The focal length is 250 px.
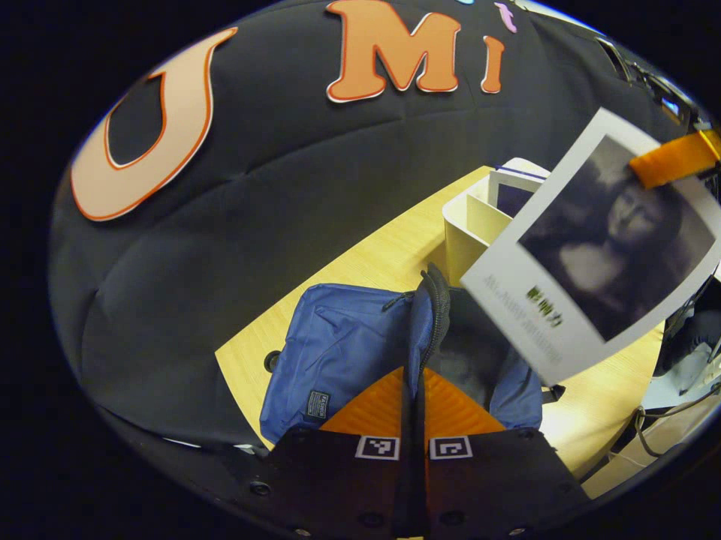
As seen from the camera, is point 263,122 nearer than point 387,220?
Yes

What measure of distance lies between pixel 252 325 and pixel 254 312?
34mm

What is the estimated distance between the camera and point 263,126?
26.9 cm

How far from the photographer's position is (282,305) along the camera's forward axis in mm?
500

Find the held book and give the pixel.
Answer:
(601, 255)

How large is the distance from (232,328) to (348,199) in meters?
0.397

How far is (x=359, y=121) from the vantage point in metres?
0.358

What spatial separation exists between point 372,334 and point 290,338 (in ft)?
0.390

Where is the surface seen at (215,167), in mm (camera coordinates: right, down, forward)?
(-215, -161, 268)

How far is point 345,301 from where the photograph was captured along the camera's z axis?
14.05 inches

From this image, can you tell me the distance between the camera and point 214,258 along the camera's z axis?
0.353 m

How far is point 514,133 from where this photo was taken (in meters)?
0.546

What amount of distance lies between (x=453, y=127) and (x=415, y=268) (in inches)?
17.42

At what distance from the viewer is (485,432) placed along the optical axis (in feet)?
0.209

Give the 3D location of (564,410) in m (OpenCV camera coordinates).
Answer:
(0.304, 0.258, 0.207)

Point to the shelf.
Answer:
(470, 225)

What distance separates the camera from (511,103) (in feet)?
1.398

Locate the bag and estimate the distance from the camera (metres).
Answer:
[346, 352], 0.301 metres

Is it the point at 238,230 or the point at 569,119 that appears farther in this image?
the point at 569,119

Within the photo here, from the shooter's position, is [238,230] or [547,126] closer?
[238,230]

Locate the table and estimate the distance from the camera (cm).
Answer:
(376, 255), 54.8 cm
